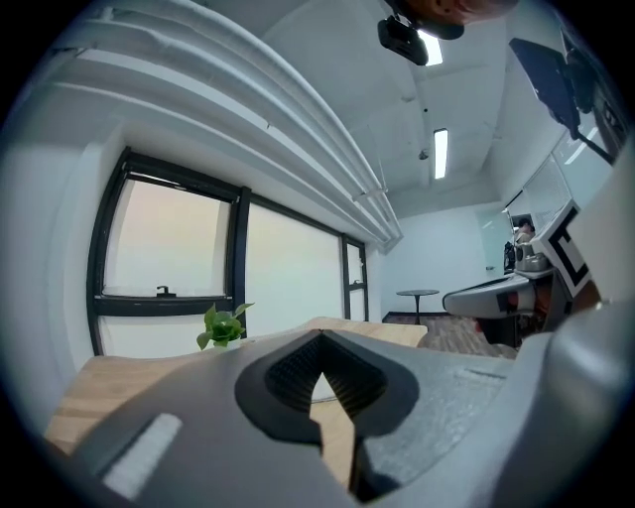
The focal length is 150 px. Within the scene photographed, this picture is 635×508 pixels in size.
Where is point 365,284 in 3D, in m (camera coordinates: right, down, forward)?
(0.925, 0.525, 2.792)

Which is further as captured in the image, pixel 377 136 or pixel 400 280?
pixel 400 280

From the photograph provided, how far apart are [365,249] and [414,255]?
45.66 inches

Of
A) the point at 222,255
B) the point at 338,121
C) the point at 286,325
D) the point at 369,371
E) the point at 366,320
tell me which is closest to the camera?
the point at 369,371

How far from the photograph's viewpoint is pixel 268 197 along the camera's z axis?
48.46 inches

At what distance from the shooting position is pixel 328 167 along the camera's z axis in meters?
1.134

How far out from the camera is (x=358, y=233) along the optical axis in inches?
92.17

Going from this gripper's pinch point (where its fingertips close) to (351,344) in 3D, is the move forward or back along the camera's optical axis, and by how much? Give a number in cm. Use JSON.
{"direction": "back", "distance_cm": 2.6}

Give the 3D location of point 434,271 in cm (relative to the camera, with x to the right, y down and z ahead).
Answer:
(241.7, 29.6, 265.4)

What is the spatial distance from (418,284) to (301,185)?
9.887 feet

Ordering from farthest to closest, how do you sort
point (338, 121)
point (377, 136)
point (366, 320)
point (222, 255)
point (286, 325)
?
point (366, 320) > point (377, 136) > point (286, 325) > point (222, 255) > point (338, 121)

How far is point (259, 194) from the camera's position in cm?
117.5

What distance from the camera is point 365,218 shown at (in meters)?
2.243

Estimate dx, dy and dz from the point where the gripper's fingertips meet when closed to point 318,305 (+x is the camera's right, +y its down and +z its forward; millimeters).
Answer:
(9, 513, 1607)

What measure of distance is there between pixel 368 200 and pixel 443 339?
223.1 centimetres

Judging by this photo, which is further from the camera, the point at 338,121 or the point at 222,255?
the point at 222,255

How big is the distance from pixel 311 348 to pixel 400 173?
364.8 cm

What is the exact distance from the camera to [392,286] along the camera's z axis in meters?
3.125

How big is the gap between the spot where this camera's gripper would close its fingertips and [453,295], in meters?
0.152

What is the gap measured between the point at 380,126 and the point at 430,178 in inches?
75.44

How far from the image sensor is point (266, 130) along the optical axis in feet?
2.565

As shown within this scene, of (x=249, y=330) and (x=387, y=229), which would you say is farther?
(x=387, y=229)

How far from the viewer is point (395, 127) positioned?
1.681 m

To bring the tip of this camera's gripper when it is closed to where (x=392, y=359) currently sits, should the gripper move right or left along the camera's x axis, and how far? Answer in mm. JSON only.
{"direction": "right", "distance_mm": 28}

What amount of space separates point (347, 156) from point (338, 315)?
6.193 ft

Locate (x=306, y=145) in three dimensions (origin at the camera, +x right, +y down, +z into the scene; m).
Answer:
(-0.079, -0.775, 0.896)

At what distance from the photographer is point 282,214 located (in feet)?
4.701
